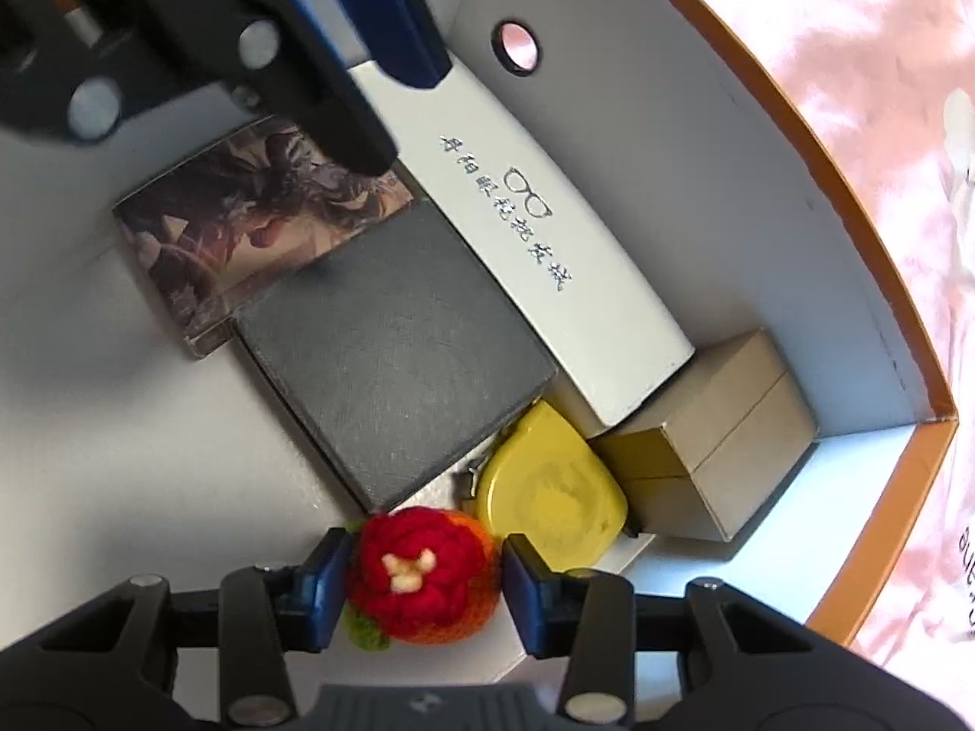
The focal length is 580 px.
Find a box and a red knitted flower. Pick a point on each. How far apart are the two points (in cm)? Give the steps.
Box: pixel (704, 454), depth ≈ 16.3 cm
Red knitted flower: pixel (415, 564), depth ≈ 13.3 cm
Gap in the image plane ≈ 9.0 cm
Depth gap = 16.3 − 13.3 = 3.0 cm
Distance = √(gap in the image plane² + depth gap²) = √(9.0² + 3.0²) = 9.5 cm
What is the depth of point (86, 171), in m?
0.154
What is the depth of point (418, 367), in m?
0.180
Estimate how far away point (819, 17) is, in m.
0.211
